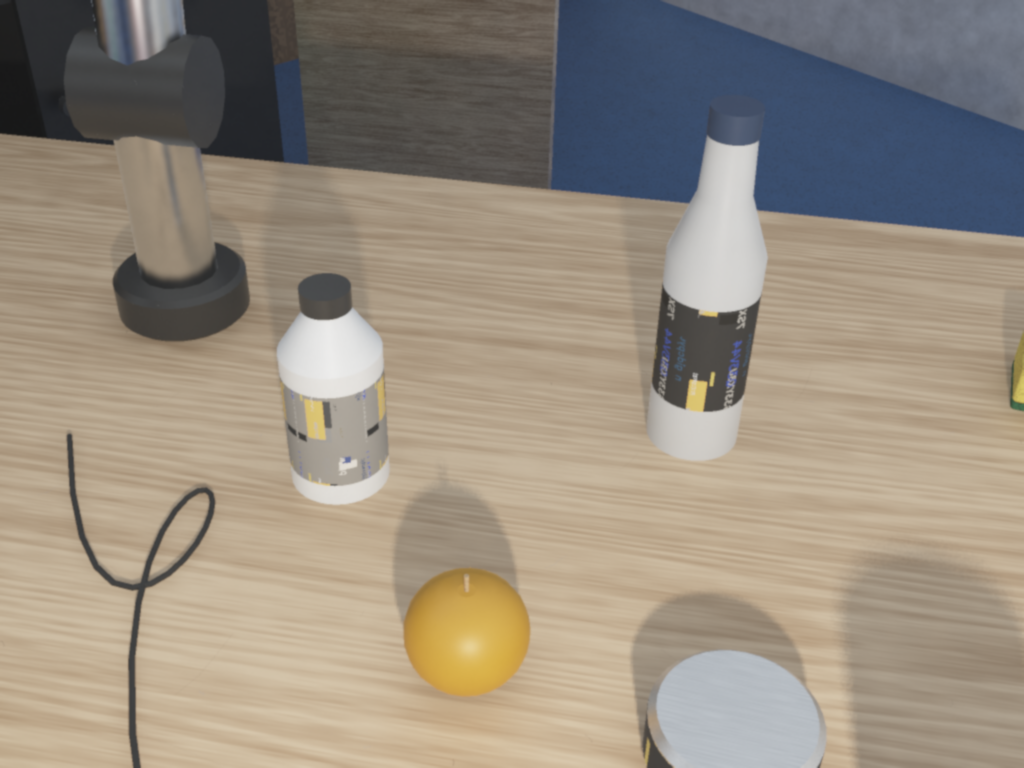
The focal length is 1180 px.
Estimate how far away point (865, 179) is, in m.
2.79
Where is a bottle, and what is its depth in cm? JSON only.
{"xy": [333, 395], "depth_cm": 67.5}
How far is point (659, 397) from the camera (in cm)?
75.4
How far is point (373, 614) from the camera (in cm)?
65.4
